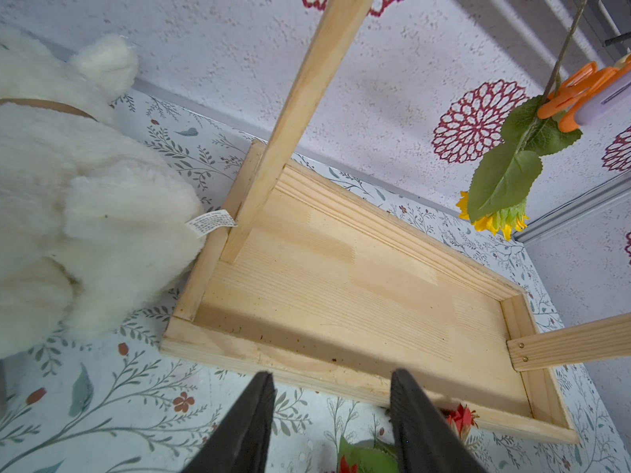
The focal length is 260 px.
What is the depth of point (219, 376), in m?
0.237
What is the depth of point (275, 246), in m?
0.326
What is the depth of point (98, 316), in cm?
19.2
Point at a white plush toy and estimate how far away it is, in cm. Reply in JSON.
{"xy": [60, 204], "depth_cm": 13.9}
